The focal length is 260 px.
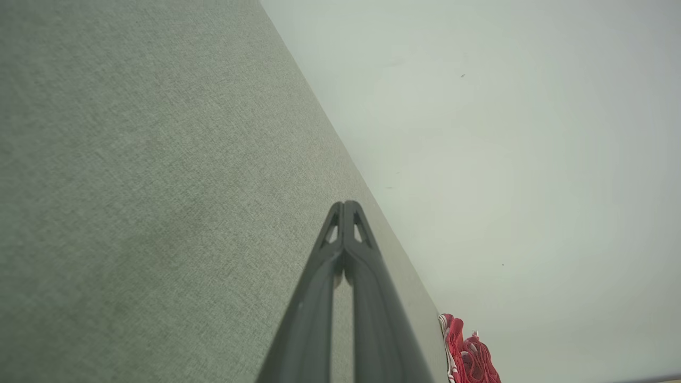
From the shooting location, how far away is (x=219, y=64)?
23.1 centimetres

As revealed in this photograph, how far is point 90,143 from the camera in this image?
123 mm

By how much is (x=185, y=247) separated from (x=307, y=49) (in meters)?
0.517

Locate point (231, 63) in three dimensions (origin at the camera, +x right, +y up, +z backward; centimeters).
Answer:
(-10.7, 13.6, -24.6)

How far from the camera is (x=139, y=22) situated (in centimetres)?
17.1

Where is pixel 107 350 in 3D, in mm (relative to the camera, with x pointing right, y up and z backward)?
(-102, -64, -105)

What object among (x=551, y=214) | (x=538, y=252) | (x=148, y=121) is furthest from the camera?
(x=538, y=252)

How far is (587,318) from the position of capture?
0.869 metres

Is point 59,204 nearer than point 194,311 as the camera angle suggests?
Yes

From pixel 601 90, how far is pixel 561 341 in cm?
94.5

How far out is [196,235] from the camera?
0.516 ft

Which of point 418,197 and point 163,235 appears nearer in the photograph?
point 163,235

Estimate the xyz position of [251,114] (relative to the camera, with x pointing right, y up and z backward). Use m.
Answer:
(-0.085, 0.083, -0.241)

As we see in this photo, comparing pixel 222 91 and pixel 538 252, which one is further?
pixel 538 252

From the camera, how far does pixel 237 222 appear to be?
18.5 centimetres

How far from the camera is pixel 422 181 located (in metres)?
0.662

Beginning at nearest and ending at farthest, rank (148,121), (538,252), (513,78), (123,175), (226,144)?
(123,175) < (148,121) < (226,144) < (513,78) < (538,252)

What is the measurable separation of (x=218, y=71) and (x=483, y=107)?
543 millimetres

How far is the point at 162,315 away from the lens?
12.8 centimetres

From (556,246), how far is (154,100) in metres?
0.948

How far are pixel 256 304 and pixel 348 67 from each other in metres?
0.516

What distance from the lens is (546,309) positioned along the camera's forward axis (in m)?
0.863

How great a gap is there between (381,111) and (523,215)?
47.7cm
